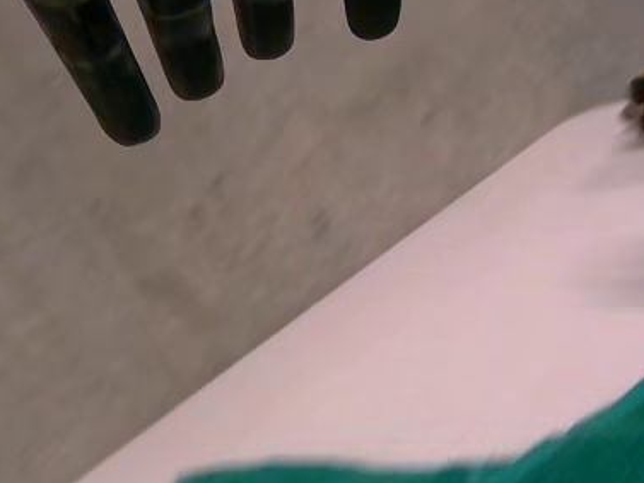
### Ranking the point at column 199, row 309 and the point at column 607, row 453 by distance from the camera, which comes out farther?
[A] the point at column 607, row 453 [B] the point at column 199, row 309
B

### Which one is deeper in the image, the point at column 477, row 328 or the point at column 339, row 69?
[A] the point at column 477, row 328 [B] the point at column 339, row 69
B

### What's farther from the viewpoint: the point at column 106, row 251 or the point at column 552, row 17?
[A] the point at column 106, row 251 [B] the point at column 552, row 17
B

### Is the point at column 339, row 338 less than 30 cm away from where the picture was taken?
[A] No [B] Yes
A

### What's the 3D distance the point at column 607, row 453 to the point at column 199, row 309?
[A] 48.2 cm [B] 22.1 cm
A

